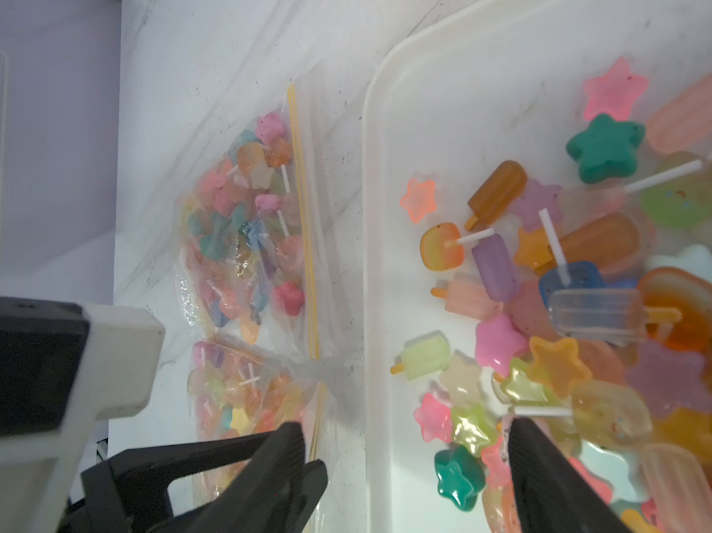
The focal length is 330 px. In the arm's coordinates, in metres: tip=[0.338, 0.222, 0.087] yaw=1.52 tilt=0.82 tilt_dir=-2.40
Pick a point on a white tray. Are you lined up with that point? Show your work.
White tray: pixel (475, 98)
Going straight down, the gripper lands at: (492, 381)
Offset right in the image ≈ -0.006 m
Offset up in the image ≈ 0.123 m
Image right, in the arm's axes = (cos(yaw), sin(yaw)) = (cos(1.52), sin(1.52)) = (0.051, 0.999)
Image up, in the arm's axes = (-sin(yaw), cos(yaw)) = (-0.999, 0.051)
Move = offset right * image right + offset up * image up = -0.006 * (0.051, 0.999) + 0.123 * (-0.999, 0.051) = (-0.123, 0.000) m
Target = tip + move = (0.338, 0.222) + (-0.123, 0.000) = (0.215, 0.222) m
Distance to move = sqrt((-0.123)^2 + 0.000^2) = 0.123 m
Lined up (within 0.02 m)? 0.123 >= 0.02, so no
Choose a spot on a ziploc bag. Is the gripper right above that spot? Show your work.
Ziploc bag: pixel (256, 286)
Going straight down, the gripper lands at: (492, 381)
Offset right in the image ≈ -0.188 m
Offset up in the image ≈ 0.035 m
Image right, in the arm's axes = (cos(yaw), sin(yaw)) = (cos(1.52), sin(1.52)) = (0.051, 0.999)
Image up, in the arm's axes = (-sin(yaw), cos(yaw)) = (-0.999, 0.051)
Move = offset right * image right + offset up * image up = -0.188 * (0.051, 0.999) + 0.035 * (-0.999, 0.051) = (-0.045, -0.186) m
Target = tip + move = (0.338, 0.222) + (-0.045, -0.186) = (0.293, 0.036) m
Distance to move = sqrt((-0.045)^2 + (-0.186)^2) = 0.191 m
Lined up (within 0.02 m)? 0.191 >= 0.02, so no
